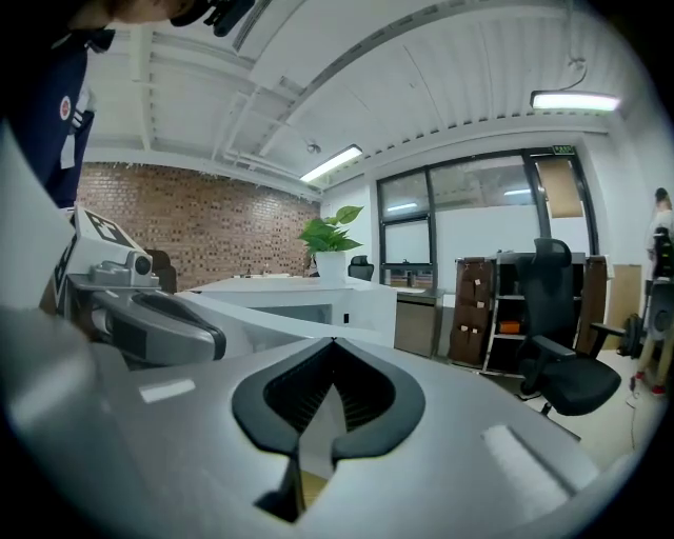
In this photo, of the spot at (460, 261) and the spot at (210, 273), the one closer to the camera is the spot at (460, 261).
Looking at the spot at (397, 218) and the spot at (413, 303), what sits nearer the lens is the spot at (413, 303).
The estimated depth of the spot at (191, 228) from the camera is 187 cm.
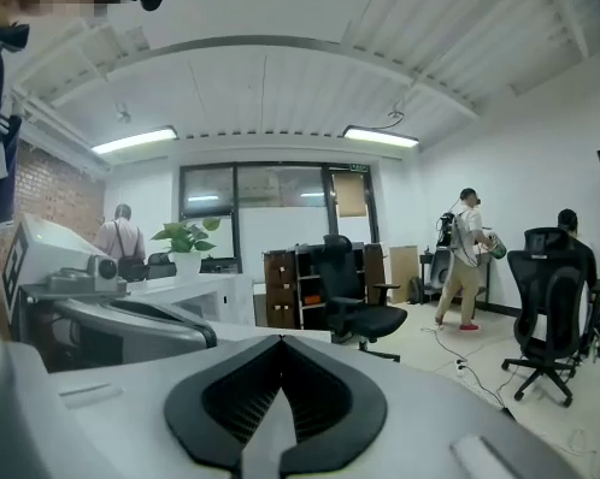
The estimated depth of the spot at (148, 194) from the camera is 224 cm.
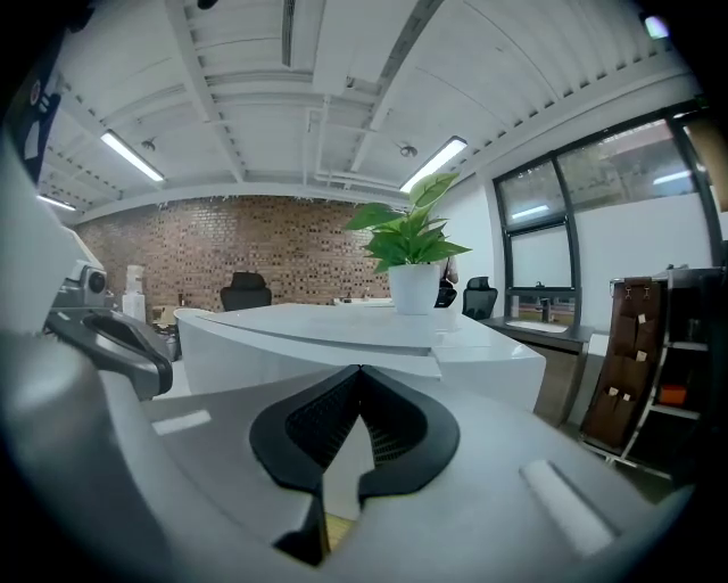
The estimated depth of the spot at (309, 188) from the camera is 249 cm.
